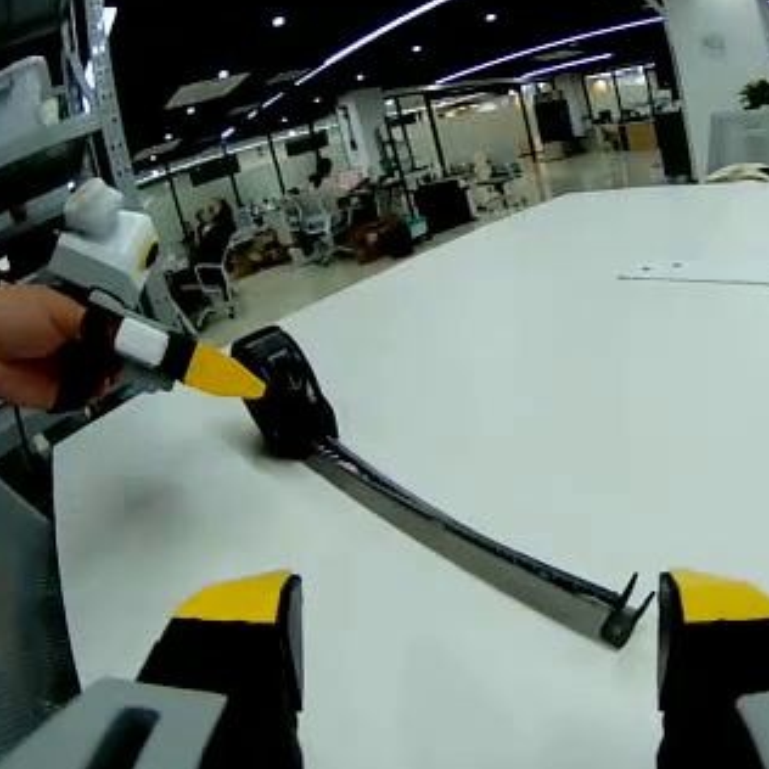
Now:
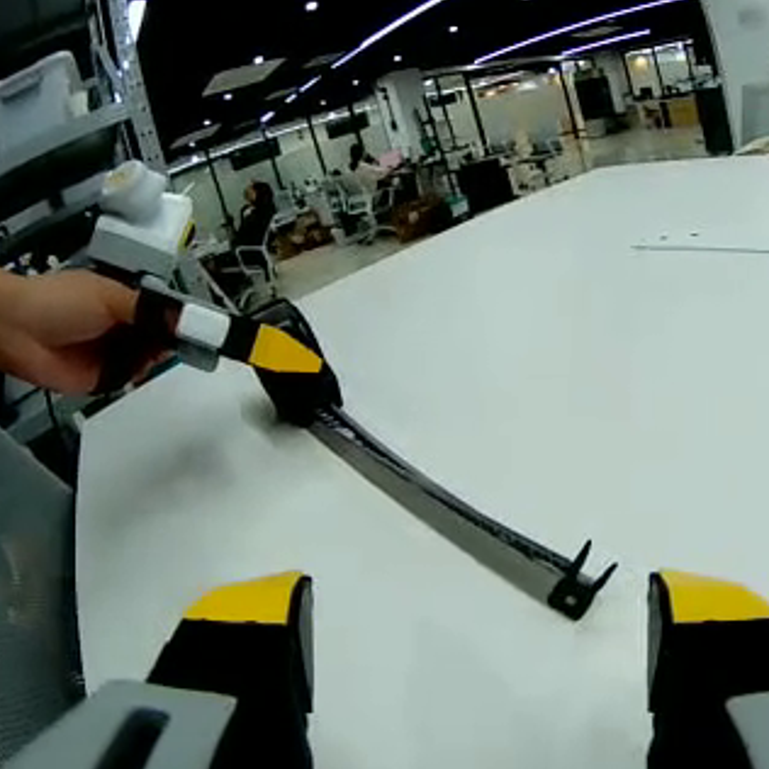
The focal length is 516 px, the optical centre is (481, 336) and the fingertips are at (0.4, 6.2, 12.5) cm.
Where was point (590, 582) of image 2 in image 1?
[631, 613]
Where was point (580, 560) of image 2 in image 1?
[627, 594]
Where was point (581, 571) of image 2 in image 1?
[627, 603]
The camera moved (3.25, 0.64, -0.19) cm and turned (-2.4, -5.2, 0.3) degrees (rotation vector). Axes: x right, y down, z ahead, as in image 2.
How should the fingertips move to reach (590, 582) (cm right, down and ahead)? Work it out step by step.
In image 1: (631, 613)
Lens distortion: too large to triangulate
Depth ≈ 16.5 cm
Right of the camera ≈ 3.8 cm
Down from the camera ≈ 8.7 cm
Offset = (right, down, depth) - fingertips = (3.8, 8.7, 16.5) - (0.4, 6.2, 12.5) = (3.4, 2.5, 4.0) cm
Between the fingers? no
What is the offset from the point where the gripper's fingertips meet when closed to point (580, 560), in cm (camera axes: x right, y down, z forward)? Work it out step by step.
In image 1: (627, 594)
Lens distortion: too large to triangulate
Depth ≈ 15.6 cm
Right of the camera ≈ 3.2 cm
Down from the camera ≈ 7.4 cm
Offset = (right, down, depth) - fingertips = (3.2, 7.4, 15.6) - (0.4, 6.2, 12.5) = (2.8, 1.2, 3.1) cm
Between the fingers? no
